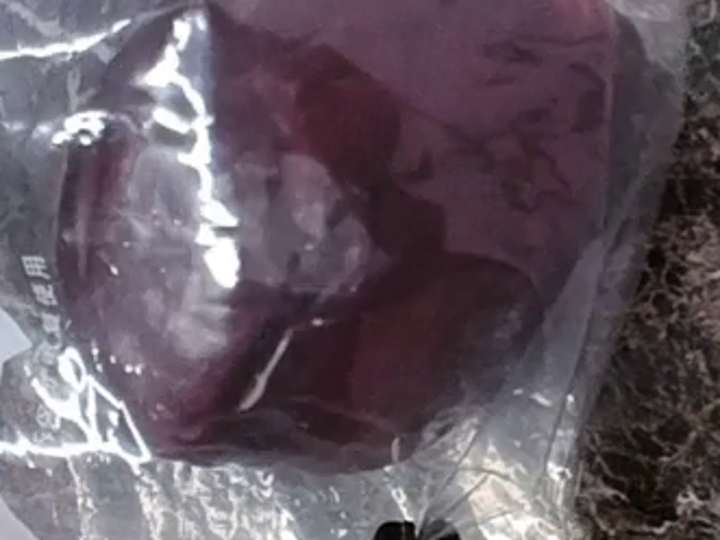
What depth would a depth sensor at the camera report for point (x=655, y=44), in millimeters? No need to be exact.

The depth is 109 mm.

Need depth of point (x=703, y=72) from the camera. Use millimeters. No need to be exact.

About 105 mm.

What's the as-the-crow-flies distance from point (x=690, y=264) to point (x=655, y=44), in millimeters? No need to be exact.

Close to 36 mm.

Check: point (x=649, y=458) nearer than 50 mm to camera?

no

